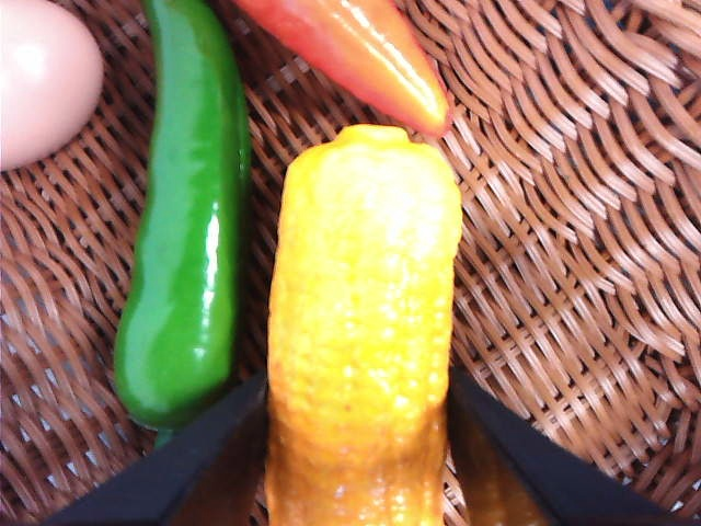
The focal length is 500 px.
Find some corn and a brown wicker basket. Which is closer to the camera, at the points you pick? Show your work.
Corn: pixel (367, 330), depth ~ 10.1 cm
Brown wicker basket: pixel (570, 219), depth ~ 14.4 cm
Comparison: 10.1 < 14.4
Closer to the camera: corn
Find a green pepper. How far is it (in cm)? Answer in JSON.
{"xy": [187, 242], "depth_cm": 13.4}
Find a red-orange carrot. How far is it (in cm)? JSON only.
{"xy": [362, 49], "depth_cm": 13.5}
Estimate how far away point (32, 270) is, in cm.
15.3
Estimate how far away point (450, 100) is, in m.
0.152
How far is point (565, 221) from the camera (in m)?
0.145
